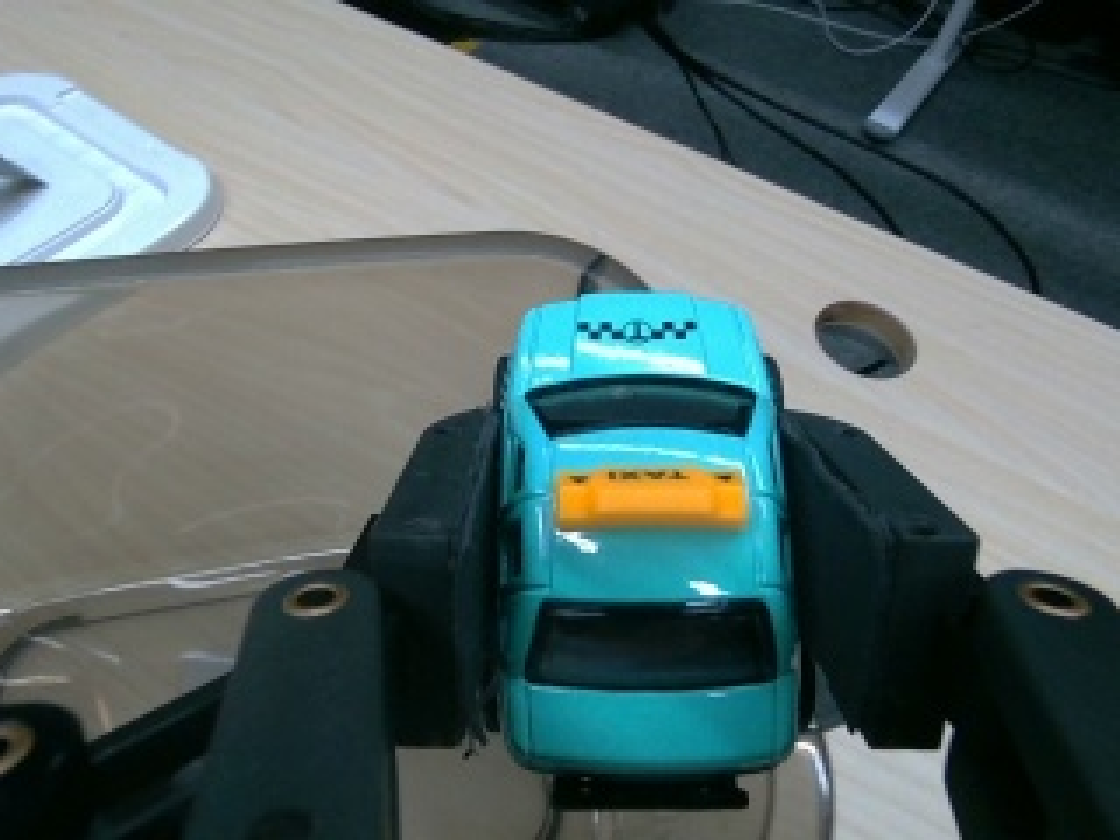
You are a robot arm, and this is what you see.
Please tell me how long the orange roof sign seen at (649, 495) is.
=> 21 millimetres
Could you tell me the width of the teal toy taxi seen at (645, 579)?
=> 32 millimetres
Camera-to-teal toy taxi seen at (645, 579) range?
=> 83 millimetres
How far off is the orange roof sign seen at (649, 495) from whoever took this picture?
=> 84 millimetres
